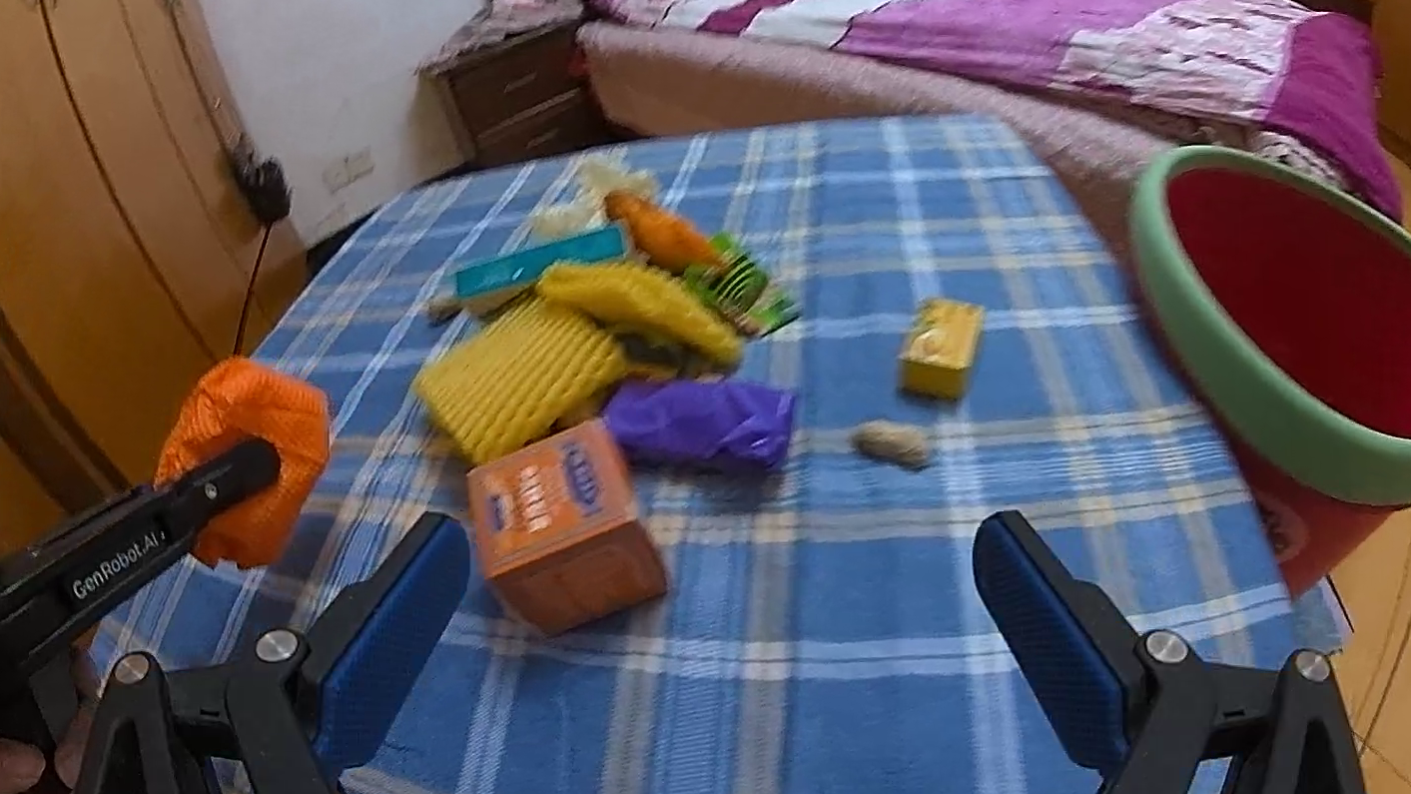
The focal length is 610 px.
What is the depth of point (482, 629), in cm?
18.6
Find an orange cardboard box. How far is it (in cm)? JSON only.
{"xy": [561, 524], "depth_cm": 16.4}
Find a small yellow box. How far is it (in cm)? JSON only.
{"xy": [939, 350], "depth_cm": 22.8}
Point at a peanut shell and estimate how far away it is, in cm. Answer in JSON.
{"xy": [891, 445], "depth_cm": 21.1}
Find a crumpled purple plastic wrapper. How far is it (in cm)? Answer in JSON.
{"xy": [700, 423], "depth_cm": 21.6}
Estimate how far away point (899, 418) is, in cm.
22.6
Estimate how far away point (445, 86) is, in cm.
151.8
